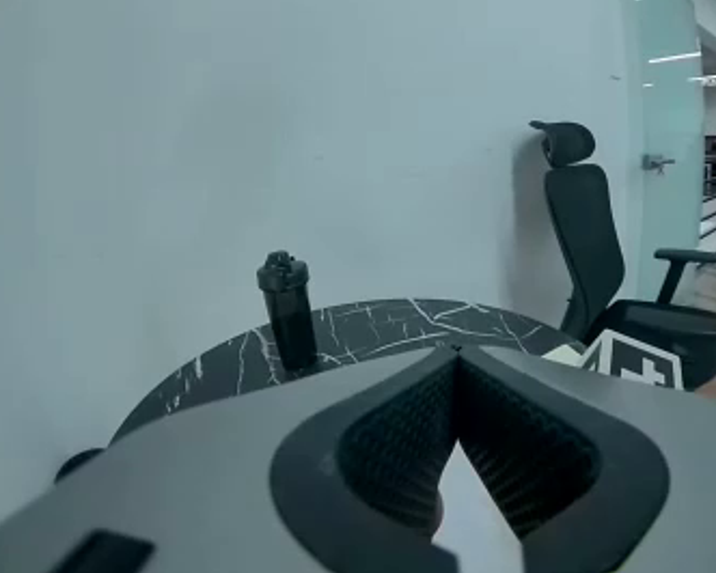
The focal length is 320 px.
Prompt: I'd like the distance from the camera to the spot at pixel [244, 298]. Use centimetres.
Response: 98.7 cm.

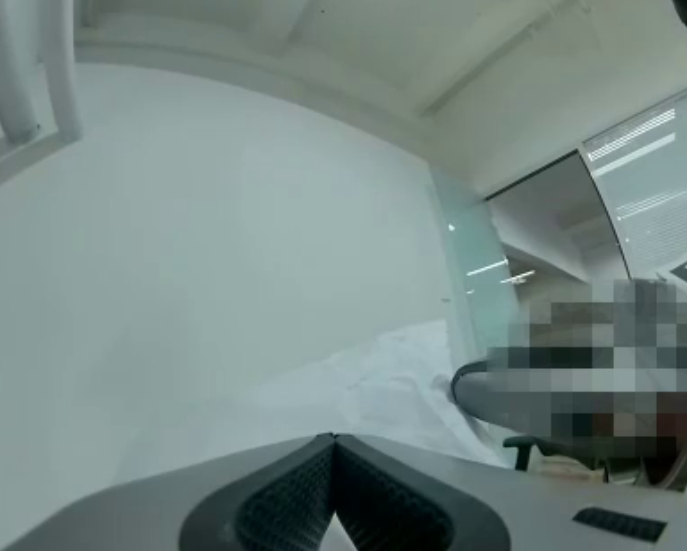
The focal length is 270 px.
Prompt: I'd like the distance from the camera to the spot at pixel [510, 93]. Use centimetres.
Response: 155.8 cm.

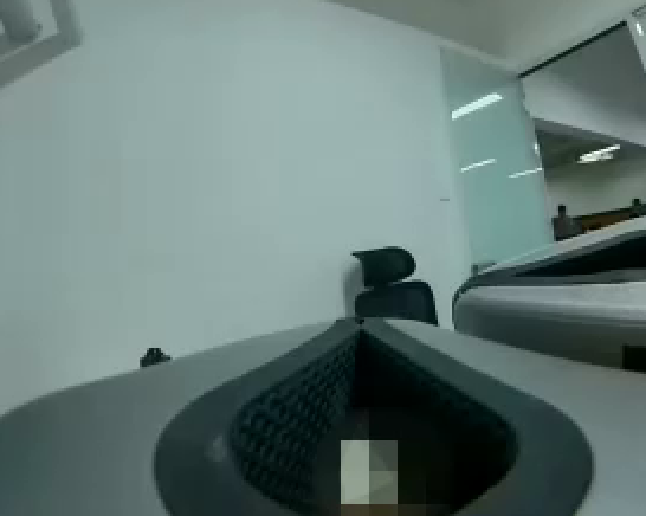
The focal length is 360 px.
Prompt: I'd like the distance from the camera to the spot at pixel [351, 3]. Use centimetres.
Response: 192.2 cm.

